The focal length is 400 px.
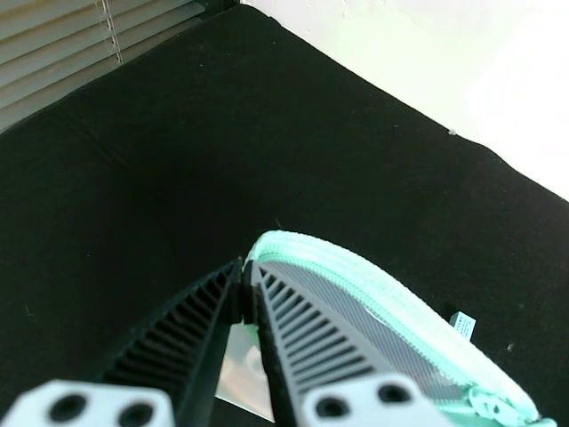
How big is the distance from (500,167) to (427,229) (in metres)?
0.099

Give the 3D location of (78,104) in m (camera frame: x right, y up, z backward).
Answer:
(-0.184, 0.097, -0.380)

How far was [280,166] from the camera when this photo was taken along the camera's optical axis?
0.382m

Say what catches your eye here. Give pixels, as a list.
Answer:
- pouch (374,303)

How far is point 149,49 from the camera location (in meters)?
0.421

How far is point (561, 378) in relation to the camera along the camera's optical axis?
335mm

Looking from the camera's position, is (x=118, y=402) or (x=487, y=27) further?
(x=487, y=27)

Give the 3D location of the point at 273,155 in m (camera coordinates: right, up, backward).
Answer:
(-0.002, 0.051, -0.386)

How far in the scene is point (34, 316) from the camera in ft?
1.042

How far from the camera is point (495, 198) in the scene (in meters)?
0.376

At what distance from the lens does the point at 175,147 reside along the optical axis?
0.380 meters

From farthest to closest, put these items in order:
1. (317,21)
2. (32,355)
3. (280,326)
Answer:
(317,21) → (32,355) → (280,326)

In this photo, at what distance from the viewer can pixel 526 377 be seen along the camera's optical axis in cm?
33.2

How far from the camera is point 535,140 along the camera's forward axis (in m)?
0.385

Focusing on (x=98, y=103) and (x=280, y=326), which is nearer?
(x=280, y=326)

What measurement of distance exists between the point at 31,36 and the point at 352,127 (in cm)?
30.6

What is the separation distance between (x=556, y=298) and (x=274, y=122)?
11.84 inches

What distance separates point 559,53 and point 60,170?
456 millimetres
